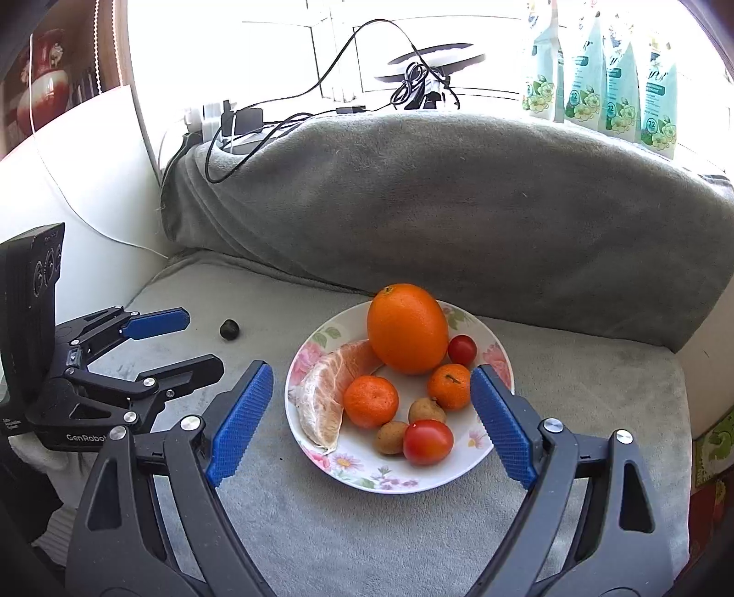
The point at [593, 386] sits 188 mm from the camera.
From the point at [340, 66] to the point at [531, 411] it is 1110 mm.
Given the point at [522, 432] and the point at [367, 71], the farther one from the lens is the point at [367, 71].
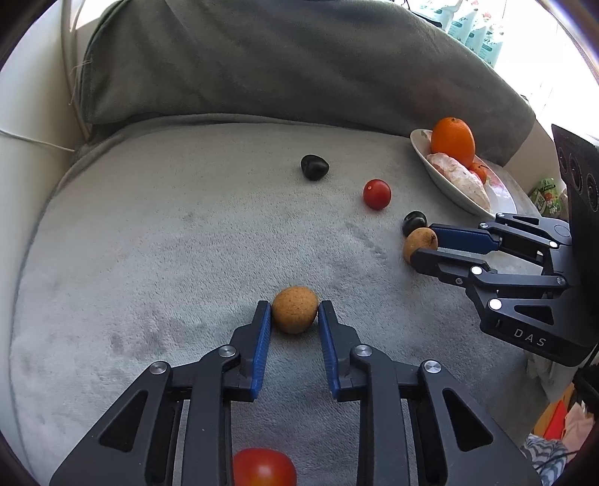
The point at [186, 317] sits 114 mm from the camera.
From the point at [271, 360] to the point at [301, 267] it is 61 mm.
Given the point at [301, 267] and the point at [220, 383], the farther one from the lens is the point at [301, 267].
